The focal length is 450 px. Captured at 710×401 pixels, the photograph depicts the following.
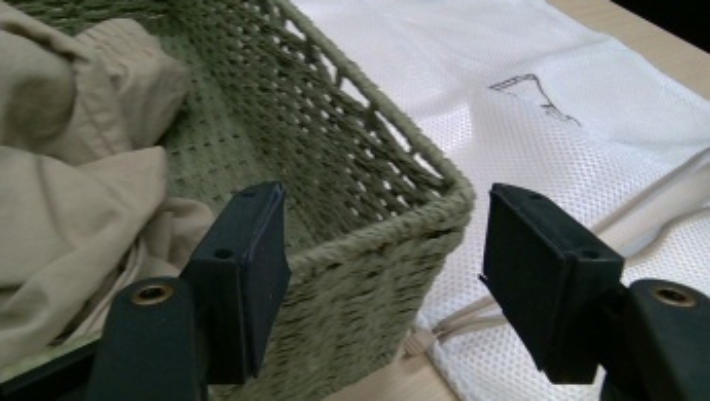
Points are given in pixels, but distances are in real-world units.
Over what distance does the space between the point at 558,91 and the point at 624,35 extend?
0.651ft

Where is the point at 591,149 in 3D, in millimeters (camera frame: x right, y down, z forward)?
(153, -33, 288)

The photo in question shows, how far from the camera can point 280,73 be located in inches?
9.49

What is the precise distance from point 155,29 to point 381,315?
0.354m

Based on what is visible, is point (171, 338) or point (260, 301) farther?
point (260, 301)

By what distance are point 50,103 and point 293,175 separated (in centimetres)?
12.7

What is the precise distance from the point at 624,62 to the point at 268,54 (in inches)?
15.19

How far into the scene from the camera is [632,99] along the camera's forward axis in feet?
1.369

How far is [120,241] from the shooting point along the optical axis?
6.97 inches

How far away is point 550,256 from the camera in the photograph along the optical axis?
80 millimetres

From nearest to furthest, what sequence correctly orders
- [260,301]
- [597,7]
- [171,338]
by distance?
[171,338] → [260,301] → [597,7]

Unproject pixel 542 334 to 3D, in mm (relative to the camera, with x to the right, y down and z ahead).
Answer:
(35, 25, 83)

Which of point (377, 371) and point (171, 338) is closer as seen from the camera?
point (171, 338)

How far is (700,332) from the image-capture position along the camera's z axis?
6.2cm

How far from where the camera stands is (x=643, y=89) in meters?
0.430

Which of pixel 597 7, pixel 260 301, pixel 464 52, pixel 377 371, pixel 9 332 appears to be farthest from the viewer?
pixel 597 7

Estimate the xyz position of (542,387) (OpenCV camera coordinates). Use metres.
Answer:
(0.094, 0.094, 0.218)

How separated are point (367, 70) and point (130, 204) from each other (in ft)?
0.839

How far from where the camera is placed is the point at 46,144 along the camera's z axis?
22.6 centimetres

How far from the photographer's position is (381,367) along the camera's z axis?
0.217 meters

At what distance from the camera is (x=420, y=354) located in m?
0.226

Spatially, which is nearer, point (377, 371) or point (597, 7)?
point (377, 371)

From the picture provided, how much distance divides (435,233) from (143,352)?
10.4 centimetres
